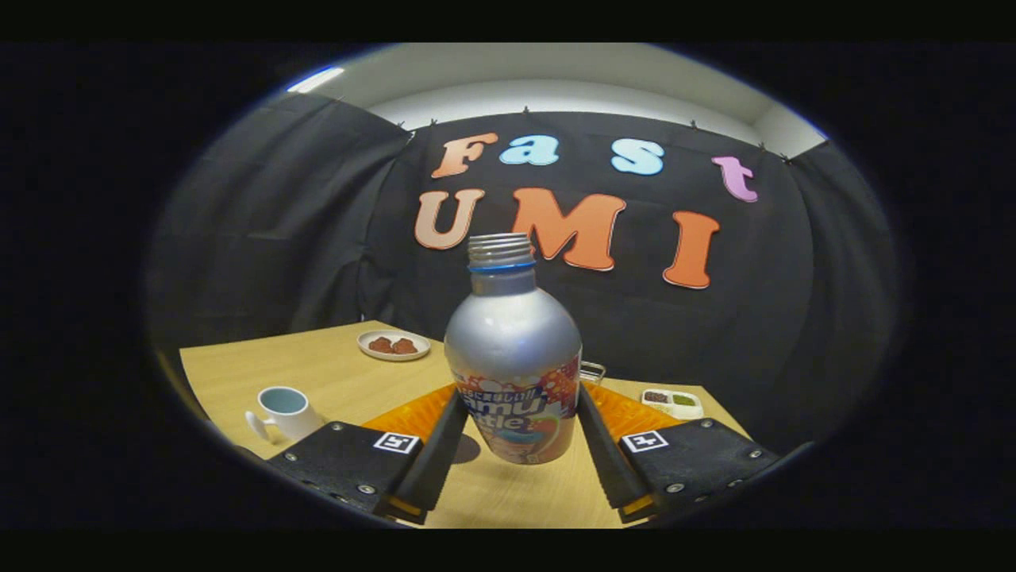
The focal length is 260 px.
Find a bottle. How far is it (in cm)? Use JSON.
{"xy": [513, 357], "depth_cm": 10.1}
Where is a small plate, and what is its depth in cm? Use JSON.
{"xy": [394, 345], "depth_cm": 69.4}
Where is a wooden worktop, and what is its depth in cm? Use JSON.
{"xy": [333, 373], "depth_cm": 44.6}
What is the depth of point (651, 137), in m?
0.658
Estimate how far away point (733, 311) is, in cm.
60.2
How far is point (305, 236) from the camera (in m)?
0.753
